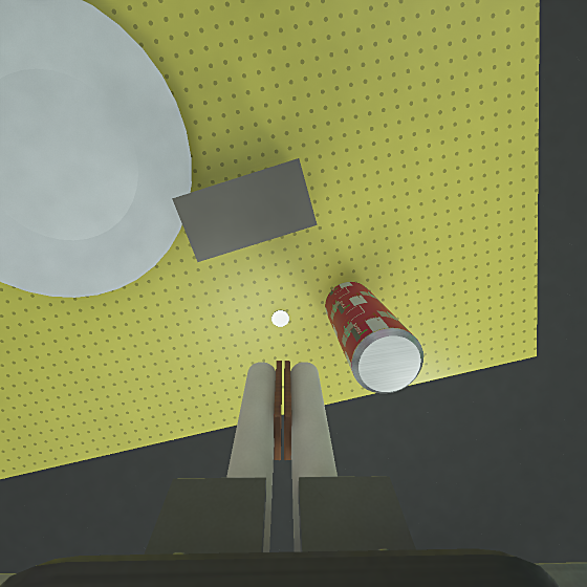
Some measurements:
In this image, the depth of the can @ (373, 340) is roughly 22.3 centimeters.
Checking the coin @ (280, 318) against the block @ (246, 210), the farther from the camera turns out to be the coin.
The point at (44, 151) has a depth from the camera of 29.1 centimeters.
The image puts the plate @ (83, 152) at a depth of 29.3 centimeters.
The segment joining the plate @ (83, 152) and the point at (401, 421) has a length of 127.2 centimeters.
A string stretched from the block @ (246, 210) to the point at (44, 151) would measure 20.6 centimeters.
The depth of the point at (165, 222) is 30.3 centimeters.
From the camera, the point at (401, 421) is more distant than the point at (279, 356) by 85.3 centimeters.
